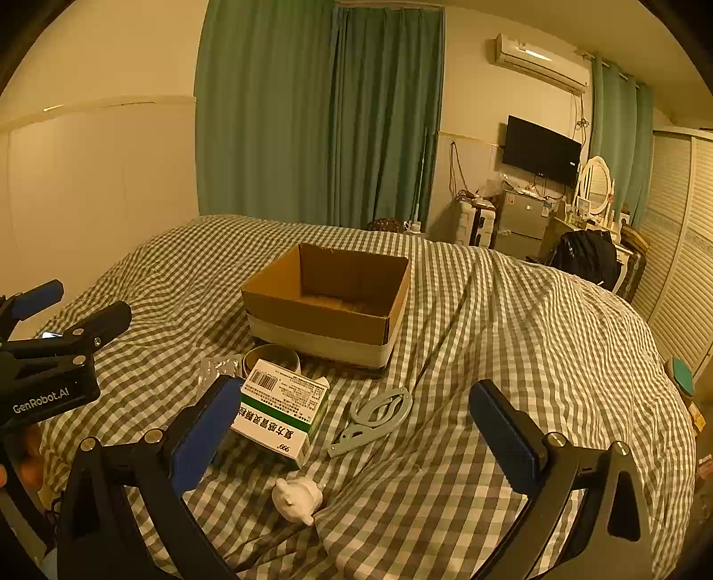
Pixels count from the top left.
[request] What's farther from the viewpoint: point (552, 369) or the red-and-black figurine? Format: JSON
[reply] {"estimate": null}
